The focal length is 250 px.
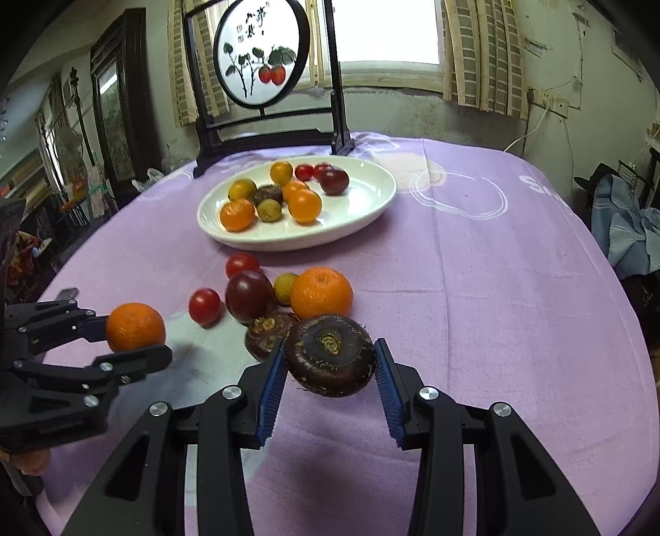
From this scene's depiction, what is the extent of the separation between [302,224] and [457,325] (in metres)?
0.197

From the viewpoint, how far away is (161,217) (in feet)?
1.195

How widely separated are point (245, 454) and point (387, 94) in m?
1.159

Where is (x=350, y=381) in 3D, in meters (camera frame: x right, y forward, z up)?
(0.008, 0.100, -0.042)

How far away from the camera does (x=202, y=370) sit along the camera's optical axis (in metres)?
0.168

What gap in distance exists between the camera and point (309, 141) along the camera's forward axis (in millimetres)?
469

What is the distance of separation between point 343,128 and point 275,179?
19.9 cm

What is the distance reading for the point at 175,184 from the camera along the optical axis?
0.482 meters

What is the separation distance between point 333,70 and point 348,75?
68.3cm

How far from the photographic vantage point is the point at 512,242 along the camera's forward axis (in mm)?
232

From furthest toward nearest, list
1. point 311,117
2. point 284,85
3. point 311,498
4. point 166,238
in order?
point 311,117, point 284,85, point 166,238, point 311,498

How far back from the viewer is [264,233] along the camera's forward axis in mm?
278

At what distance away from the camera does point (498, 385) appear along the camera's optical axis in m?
0.133

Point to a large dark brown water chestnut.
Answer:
(328,354)

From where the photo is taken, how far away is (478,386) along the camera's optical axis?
138 millimetres

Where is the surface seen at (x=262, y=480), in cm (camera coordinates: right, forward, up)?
(-4.0, 11.0, -11.7)

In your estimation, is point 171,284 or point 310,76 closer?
point 171,284

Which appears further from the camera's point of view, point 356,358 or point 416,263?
point 416,263
